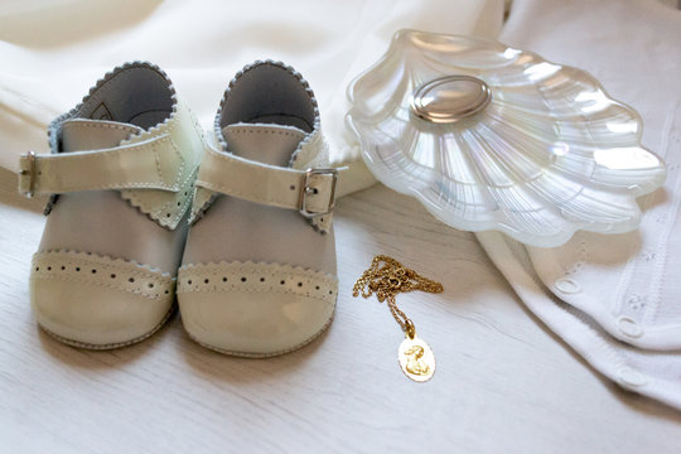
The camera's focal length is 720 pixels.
Estimate the physical length of the white leather baby shoe at pixel [261, 222] from the picture. Say it as you would aloud.
Answer: one hundred four millimetres
need width of the white leather baby shoe at pixel [261, 222]
Say it as you would aloud.
Answer: forty-nine millimetres
What is the longest dimension of the shoe toe cap at pixel [255, 308]? Say it as you would aloud.
Answer: fifty-three millimetres
Need to know the nearer one: the white leather baby shoe at pixel [261, 222] or the shell-shaped glass dish at pixel [501, 139].
Answer: the white leather baby shoe
